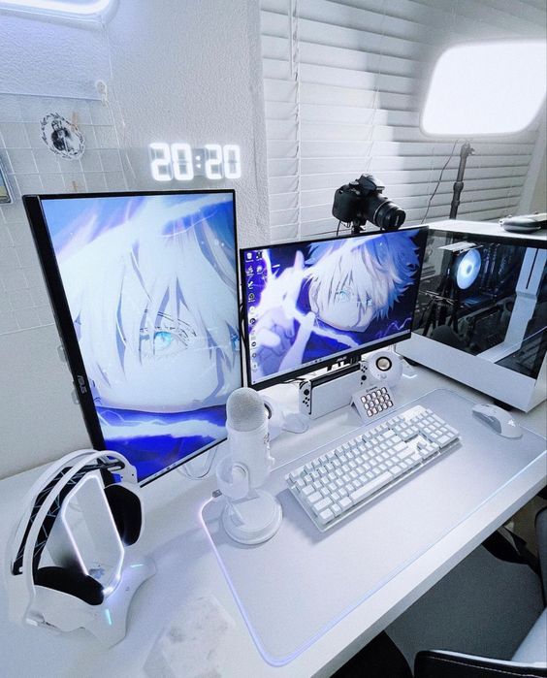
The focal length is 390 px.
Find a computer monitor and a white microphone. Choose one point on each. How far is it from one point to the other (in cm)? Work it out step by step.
Computer monitor: pixel (145, 315), depth ~ 68.1 cm
White microphone: pixel (247, 471), depth ~ 68.2 cm
Offset across the image ~ 32.8 cm
Depth offset = 68.2 - 68.1 = 0.1 cm
Total distance = sqrt(offset across the image**2 + depth offset**2) = sqrt(32.8**2 + 0.1**2) = 32.8 cm
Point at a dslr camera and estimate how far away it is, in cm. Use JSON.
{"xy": [367, 206], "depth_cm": 102.4}
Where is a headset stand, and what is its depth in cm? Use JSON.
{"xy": [119, 602], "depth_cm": 61.5}
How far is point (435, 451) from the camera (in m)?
0.894
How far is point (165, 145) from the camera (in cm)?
88.7
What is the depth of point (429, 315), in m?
1.208
